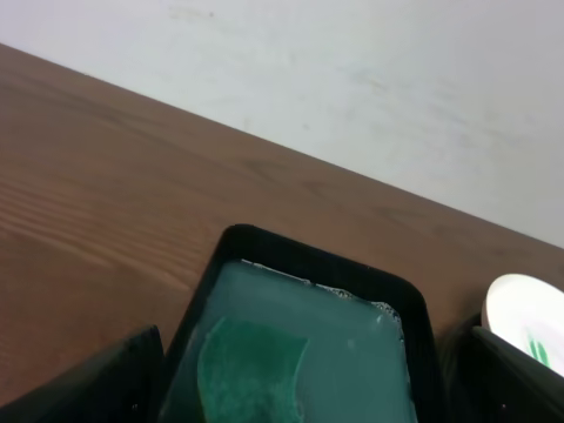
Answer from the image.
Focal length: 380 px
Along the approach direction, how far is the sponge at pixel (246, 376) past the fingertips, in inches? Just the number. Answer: 3.9
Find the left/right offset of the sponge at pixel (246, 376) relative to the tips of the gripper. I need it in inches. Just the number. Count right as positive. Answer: -1.6
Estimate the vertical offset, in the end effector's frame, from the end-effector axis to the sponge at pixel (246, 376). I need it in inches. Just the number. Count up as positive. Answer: -5.0
